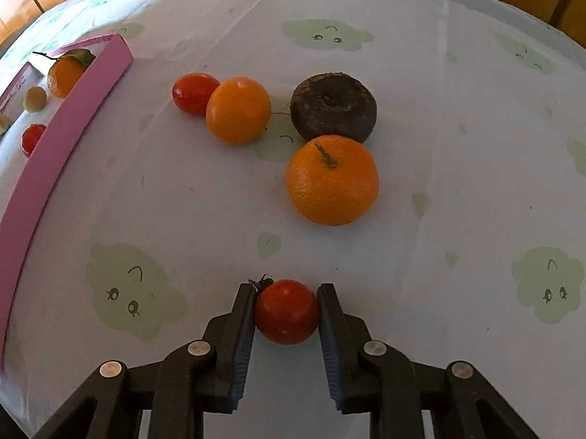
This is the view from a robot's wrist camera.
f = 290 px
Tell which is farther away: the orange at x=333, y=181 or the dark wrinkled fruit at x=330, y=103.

dark wrinkled fruit

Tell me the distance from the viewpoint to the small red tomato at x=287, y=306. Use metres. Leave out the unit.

0.107

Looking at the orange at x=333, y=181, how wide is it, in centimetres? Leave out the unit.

3.8

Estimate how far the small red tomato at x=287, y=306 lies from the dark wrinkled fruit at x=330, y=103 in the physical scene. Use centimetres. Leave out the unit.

9.7

